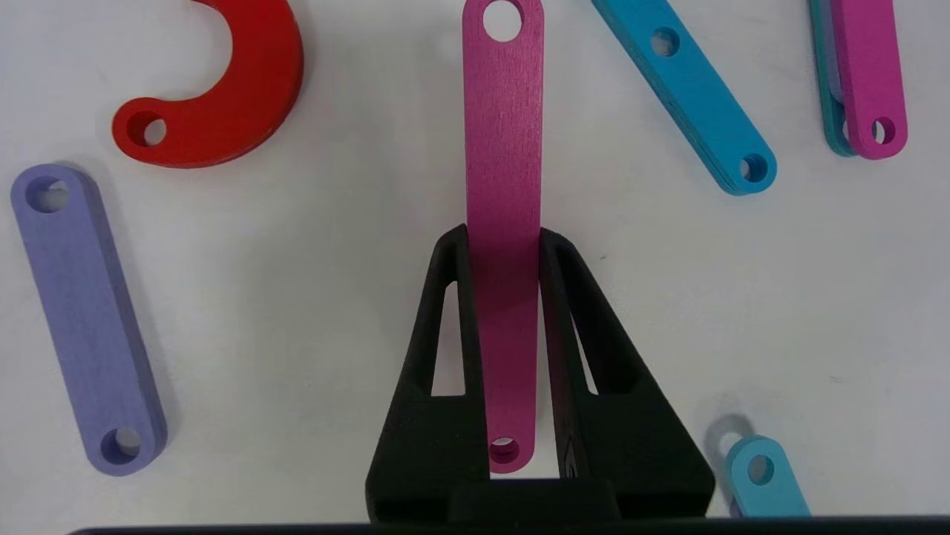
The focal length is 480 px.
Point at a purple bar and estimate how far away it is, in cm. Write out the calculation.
Location: (85, 319)
Opposite edges: (45, 164), (136, 471)
Span in pixels = sqrt((136 - 45)**2 + (471 - 164)**2) = 320 px
Real span ~ 8.8 cm
Distance from the camera = focal length * real span / span in pixels = 480 * 8.8 / 320 = 13.2 cm
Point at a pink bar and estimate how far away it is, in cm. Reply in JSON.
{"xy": [502, 111], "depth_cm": 11.1}
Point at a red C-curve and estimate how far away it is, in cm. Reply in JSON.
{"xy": [223, 96], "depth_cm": 13.4}
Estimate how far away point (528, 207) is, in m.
0.118
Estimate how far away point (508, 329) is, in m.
0.126
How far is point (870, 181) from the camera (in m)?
0.168
